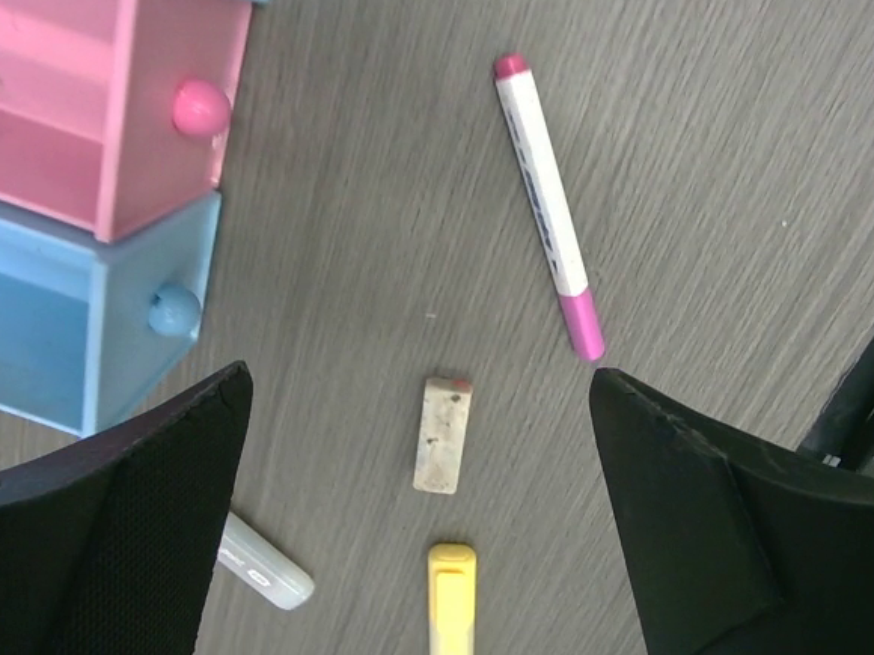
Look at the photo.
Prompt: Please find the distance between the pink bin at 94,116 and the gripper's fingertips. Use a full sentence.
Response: The Euclidean distance from the gripper fingertips to the pink bin at 94,116 is 18.0 centimeters.

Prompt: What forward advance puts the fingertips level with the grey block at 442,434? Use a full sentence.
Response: The along-axis distance from the fingertips to the grey block at 442,434 works out to 4.0 centimeters.

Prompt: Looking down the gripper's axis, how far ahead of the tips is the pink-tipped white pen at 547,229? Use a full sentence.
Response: Only counting the approach direction, the pink-tipped white pen at 547,229 is forward of the fingertip plane by 8.5 centimeters.

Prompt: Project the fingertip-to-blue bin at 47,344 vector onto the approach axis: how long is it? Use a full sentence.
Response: Moving straight along its axis, the tool tip reaches the level of the blue bin at 47,344 after 5.1 centimeters.

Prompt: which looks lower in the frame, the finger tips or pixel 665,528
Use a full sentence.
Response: In the frame, pixel 665,528 appears lower than the finger tips.

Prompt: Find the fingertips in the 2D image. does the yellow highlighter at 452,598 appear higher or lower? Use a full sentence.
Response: In the 2D image, the yellow highlighter at 452,598 appears lower than the fingertips.

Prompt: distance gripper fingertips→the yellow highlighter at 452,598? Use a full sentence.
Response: The yellow highlighter at 452,598 lies roughly 19.3 centimeters from the fingertips.

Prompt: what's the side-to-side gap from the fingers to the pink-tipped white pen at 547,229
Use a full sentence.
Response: Relative to the jaws, the side-to-side position of the pink-tipped white pen at 547,229 is 4.6 centimeters right.

